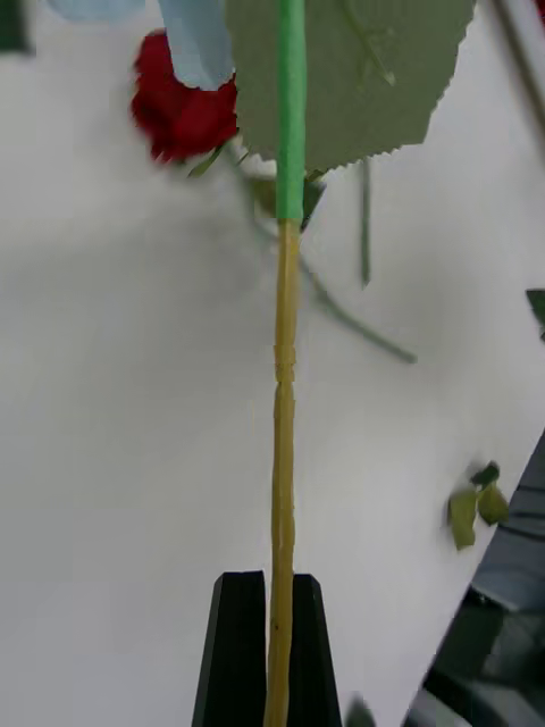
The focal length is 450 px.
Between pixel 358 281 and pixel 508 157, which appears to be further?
pixel 508 157

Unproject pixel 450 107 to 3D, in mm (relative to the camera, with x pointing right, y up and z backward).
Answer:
(208, 297, -509)

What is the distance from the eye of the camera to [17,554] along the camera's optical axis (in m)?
0.227

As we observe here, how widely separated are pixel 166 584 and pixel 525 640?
1.700 ft

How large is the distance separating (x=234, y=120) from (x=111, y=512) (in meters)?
0.244

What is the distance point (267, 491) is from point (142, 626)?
112 millimetres

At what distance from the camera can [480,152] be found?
53.7 cm

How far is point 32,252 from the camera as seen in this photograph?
0.246 meters

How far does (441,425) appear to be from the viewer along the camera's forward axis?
0.436m

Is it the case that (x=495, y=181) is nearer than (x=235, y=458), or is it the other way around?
(x=235, y=458)

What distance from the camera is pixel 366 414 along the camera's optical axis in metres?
0.378

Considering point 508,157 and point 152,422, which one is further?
point 508,157

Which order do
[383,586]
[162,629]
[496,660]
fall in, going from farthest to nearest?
[496,660] → [383,586] → [162,629]

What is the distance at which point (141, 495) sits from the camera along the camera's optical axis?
266 mm

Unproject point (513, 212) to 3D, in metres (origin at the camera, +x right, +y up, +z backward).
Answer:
(0.314, 0.195, -0.569)

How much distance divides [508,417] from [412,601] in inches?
9.48

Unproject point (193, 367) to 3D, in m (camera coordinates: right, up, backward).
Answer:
(-0.050, -0.002, -0.294)

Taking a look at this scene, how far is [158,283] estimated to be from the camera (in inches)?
11.28

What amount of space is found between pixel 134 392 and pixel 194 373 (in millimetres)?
42

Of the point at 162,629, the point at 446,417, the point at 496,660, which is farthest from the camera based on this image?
the point at 496,660

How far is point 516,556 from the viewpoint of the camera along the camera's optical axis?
184.4 centimetres

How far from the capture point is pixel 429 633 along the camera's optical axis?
396 millimetres

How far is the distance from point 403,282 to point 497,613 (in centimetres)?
46.3
